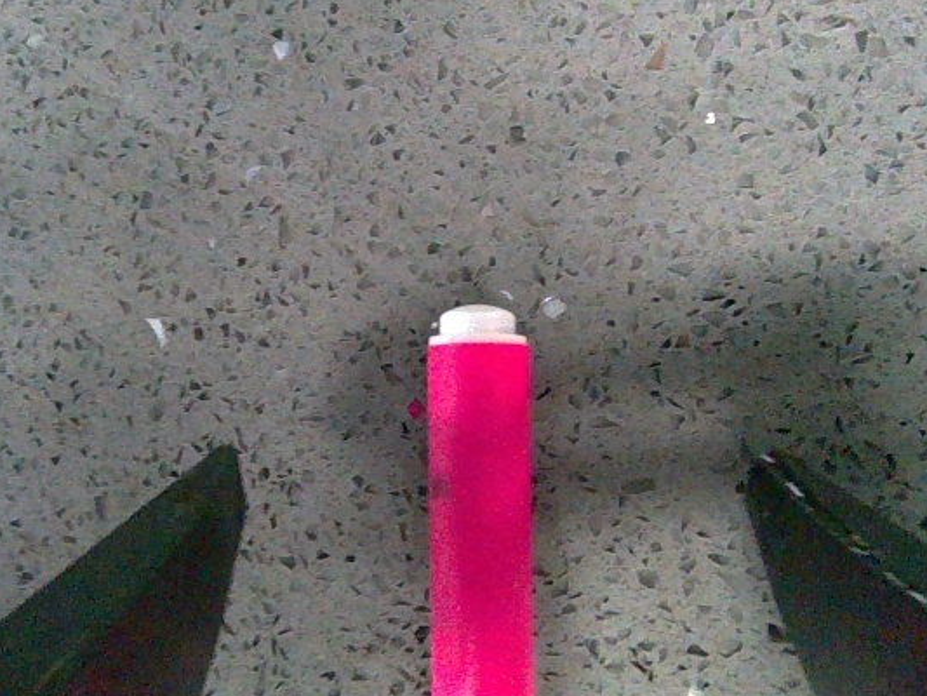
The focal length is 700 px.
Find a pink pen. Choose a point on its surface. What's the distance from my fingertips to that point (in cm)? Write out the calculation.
Where the fingertips would meet: pixel (482, 471), depth ≈ 10.0 cm
Pink pen: pixel (480, 368), depth ≈ 10.0 cm
Ahead = object depth - fingertip depth = 10.0 - 10.0 = 0.0 cm
Right of the fingertips ≈ 0.0 cm
Down from the fingertips ≈ -1.5 cm
Total distance = √(ahead² + right² + down²) = √(0.0² + 0.0² + (-1.5)²) = 1.5 cm
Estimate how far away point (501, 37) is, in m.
0.114
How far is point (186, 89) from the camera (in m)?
0.125
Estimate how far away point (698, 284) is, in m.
0.105
